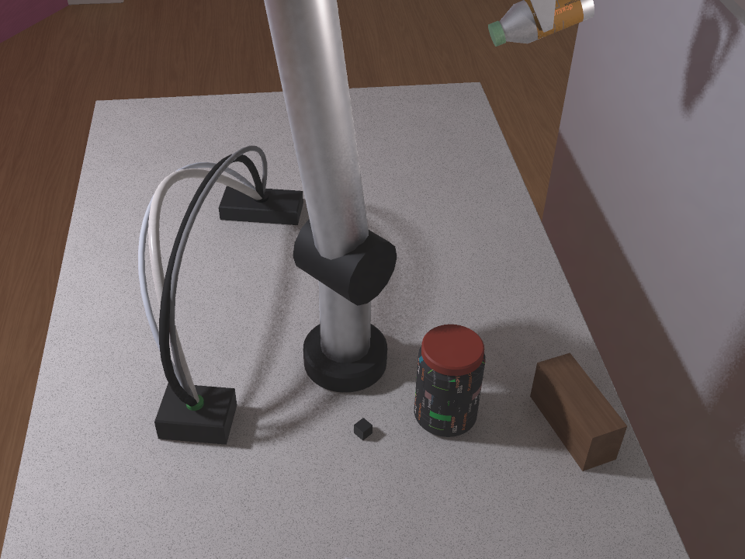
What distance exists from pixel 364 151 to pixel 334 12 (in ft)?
2.520

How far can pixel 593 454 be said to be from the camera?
40.68 inches

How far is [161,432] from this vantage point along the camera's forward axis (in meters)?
1.064

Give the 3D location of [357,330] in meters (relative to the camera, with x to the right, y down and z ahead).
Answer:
(-0.019, 0.064, 1.093)

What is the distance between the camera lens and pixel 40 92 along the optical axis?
10.687ft

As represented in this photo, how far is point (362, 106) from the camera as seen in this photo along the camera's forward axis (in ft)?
5.484

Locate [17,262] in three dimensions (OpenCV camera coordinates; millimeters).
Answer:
(-1035, -49, 2534)

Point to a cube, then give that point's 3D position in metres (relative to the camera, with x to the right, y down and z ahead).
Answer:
(362, 428), at (-0.012, 0.184, 1.071)

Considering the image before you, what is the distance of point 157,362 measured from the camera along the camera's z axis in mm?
1169

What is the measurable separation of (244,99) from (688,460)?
1.026 metres

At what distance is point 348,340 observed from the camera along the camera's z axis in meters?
1.099

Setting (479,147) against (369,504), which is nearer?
(369,504)

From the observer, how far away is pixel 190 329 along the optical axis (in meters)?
1.217

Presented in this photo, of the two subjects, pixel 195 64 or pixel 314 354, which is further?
pixel 195 64

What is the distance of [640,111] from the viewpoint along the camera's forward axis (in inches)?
57.20

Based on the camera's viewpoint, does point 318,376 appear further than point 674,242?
No

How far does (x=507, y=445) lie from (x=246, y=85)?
2518 mm

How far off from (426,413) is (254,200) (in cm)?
50.9

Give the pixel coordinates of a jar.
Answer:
[448,380]
